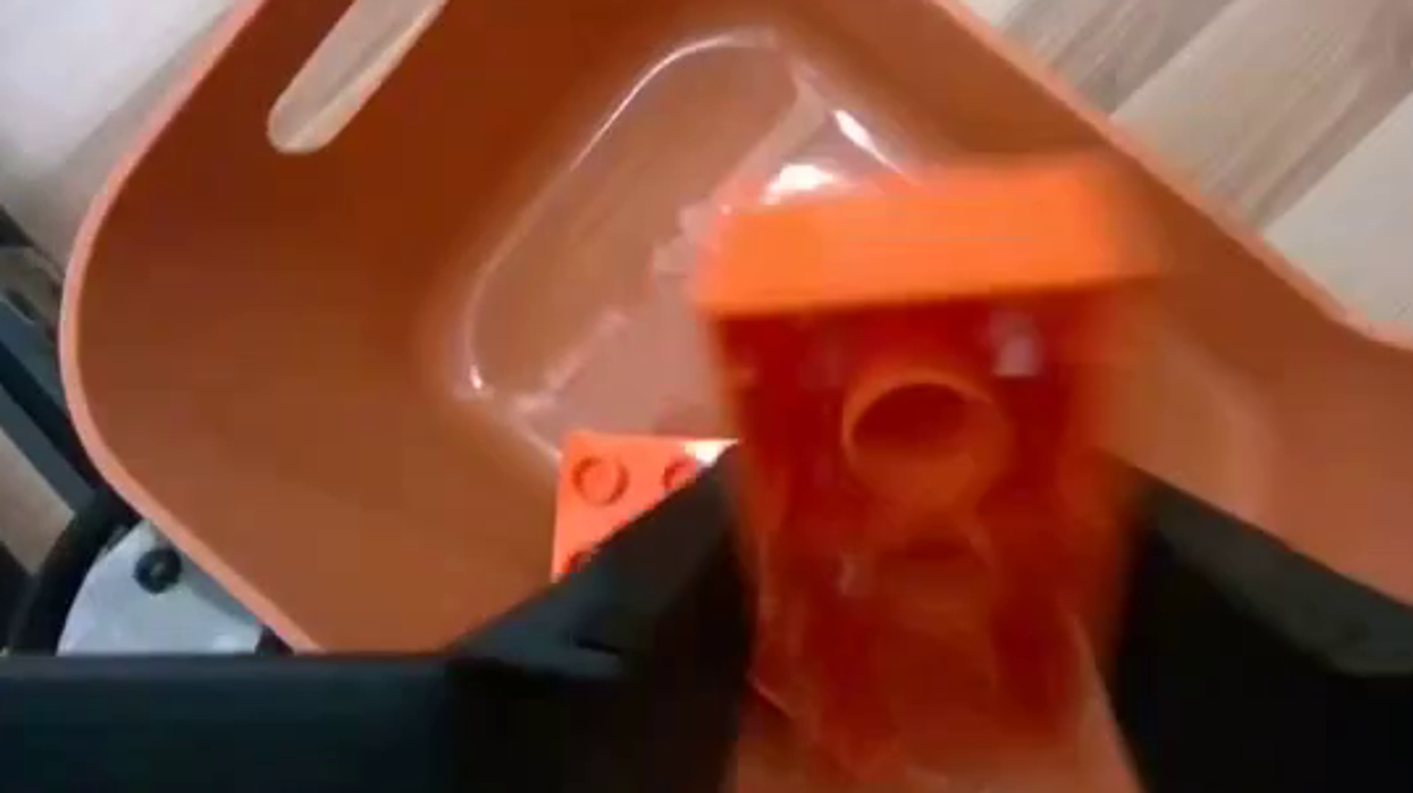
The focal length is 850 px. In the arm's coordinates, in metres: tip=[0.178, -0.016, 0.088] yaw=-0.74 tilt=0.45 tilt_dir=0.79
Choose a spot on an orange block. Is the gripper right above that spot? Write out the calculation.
Orange block: at (923, 424)
Where the gripper would land: (908, 486)
Offset right in the picture ≈ -0.002 m
Offset up in the picture ≈ 0.009 m
Picture right, in the arm's axes = (cos(yaw), sin(yaw)) = (cos(-0.74), sin(-0.74)) = (0.738, -0.674)
Picture up, in the arm's axes = (-sin(yaw), cos(yaw)) = (0.674, 0.738)
Move = offset right · picture right + offset up · picture up = -0.002 · (0.738, -0.674) + 0.009 · (0.674, 0.738) = (0.005, 0.008) m
Target = tip + move = (0.178, -0.016) + (0.005, 0.008) = (0.183, -0.008) m
Length of the move = √(0.005² + 0.008²) = 0.009 m
Lined up (within 0.02 m)? 0.009 < 0.02, so yes
